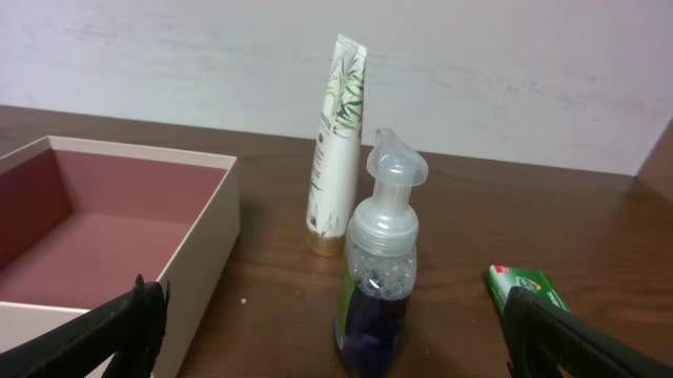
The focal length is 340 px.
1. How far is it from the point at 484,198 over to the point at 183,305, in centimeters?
42.6 centimeters
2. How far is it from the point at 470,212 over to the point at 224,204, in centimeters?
32.8 centimeters
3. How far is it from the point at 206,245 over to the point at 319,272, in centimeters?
12.1 centimeters
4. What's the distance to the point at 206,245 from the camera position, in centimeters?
26.6 centimeters
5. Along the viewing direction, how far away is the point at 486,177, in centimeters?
56.0 centimeters
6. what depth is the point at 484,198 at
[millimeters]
501 millimeters
